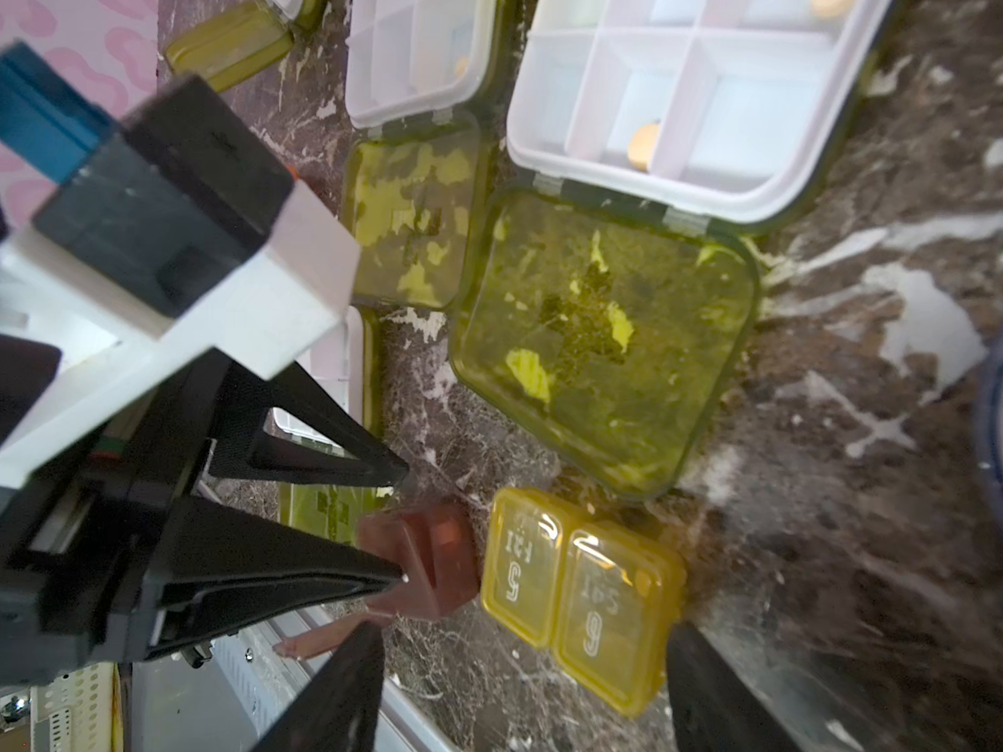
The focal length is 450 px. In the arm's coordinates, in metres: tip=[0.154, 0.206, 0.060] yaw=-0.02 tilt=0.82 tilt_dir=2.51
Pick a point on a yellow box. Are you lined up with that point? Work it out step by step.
Yellow box: pixel (577, 600)
Spot straight below the gripper: (600, 593)
Error right in the image ≈ -0.007 m
Error up in the image ≈ -0.004 m
Image right, in the arm's axes = (cos(yaw), sin(yaw)) = (cos(-0.02), sin(-0.02)) = (1.000, -0.020)
Image up, in the arm's axes = (-sin(yaw), cos(yaw)) = (0.020, 1.000)
Move = error right × image right + error up × image up = -0.007 × (1.000, -0.020) + (-0.004) × (0.020, 1.000) = (-0.007, -0.004) m
New position = tip + move = (0.154, 0.206) + (-0.007, -0.004) = (0.147, 0.202) m
Distance to move = √((-0.007)² + (-0.004)²) = 0.008 m
Lined up (within 0.02 m)? 0.008 < 0.02, so yes
